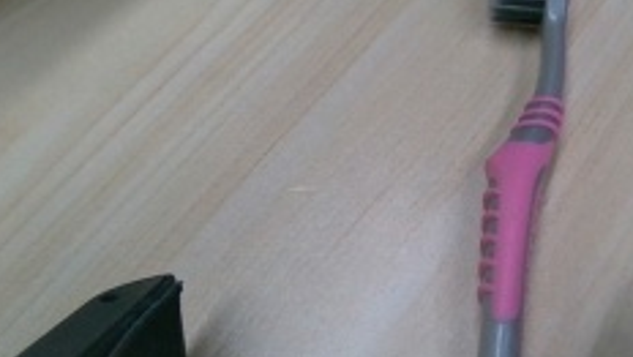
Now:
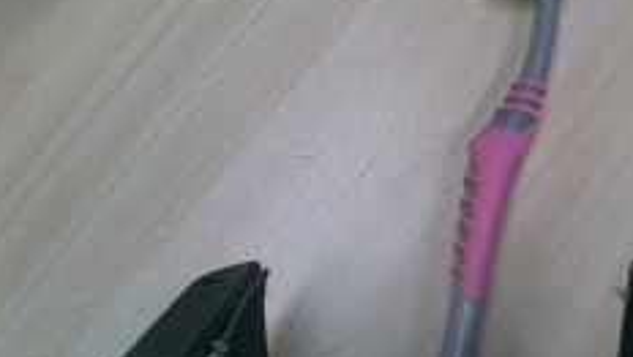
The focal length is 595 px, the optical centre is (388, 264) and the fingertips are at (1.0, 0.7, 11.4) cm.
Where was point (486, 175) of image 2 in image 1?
[508, 187]
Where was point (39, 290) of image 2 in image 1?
[0, 344]
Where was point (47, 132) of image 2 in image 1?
[32, 182]
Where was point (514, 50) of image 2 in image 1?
[523, 83]
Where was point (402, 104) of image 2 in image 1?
[410, 139]
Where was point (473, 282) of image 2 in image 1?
[506, 301]
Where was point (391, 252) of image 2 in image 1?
[406, 285]
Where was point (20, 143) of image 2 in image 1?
[1, 194]
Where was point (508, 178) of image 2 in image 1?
[534, 192]
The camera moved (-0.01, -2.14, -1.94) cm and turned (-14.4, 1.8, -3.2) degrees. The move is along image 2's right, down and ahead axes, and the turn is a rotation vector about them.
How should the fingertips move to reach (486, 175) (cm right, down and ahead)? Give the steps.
Same point in image 1: (508, 187)
Lens distortion: small
Corrected for the turn = (508, 187) rotated by (14.4, -1.8, 3.2) degrees = (505, 34)
Parallax in y = 34 − 175 = -141 px
Pixels from centre = 34 − 264 = -230 px
Depth = (focal length × move down − pixels from centre × move ahead) ÷ parallax = (595 × (-2.14) − (-230) × (-1.94)) ÷ (-141) = (-1273.3 − 446.2) ÷ (-141) = -1719.5 ÷ (-141) = 12.2 cm
Right of the camera = (x − centre x) × depth ÷ focal length = (486 − 388) × 12.2 ÷ 595 = 2.0 cm
Down from the camera = (y − centre y) × depth ÷ focal length = (175 − 264) × 12.2 ÷ 595 = -1.8 cm
From the fingertips = (right, down, depth) − fingertips = (2.0, -1.8, 12.2) − (1.0, 0.7, 11.4) = (1.0, -2.5, 0.8) cm
Between the fingers? no
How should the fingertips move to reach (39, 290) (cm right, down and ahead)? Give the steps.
Same point in image 1: (0, 344)
Lens distortion: small
Corrected for the turn = (0, 344) rotated by (14.4, -1.8, 3.2) degrees = (-28, 171)
Parallax in y = 171 − 290 = -119 px
Pixels from centre = 171 − 264 = -93 px
Depth = (focal length × move down − pixels from centre × move ahead) ÷ parallax = (595 × (-2.14) − (-93) × (-1.94)) ÷ (-119) = (-1273.3 − 180.42) ÷ (-119) = -1453.72 ÷ (-119) = 12.2 cm
Right of the camera = (x − centre x) × depth ÷ focal length = (39 − 388) × 12.2 ÷ 595 = -7.2 cm
Down from the camera = (y − centre y) × depth ÷ focal length = (290 − 264) × 12.2 ÷ 595 = 0.5 cm
From the fingertips = (right, down, depth) − fingertips = (-7.2, 0.5, 12.2) − (1.0, 0.7, 11.4) = (-8.2, -0.2, 0.8) cm
Between the fingers? no
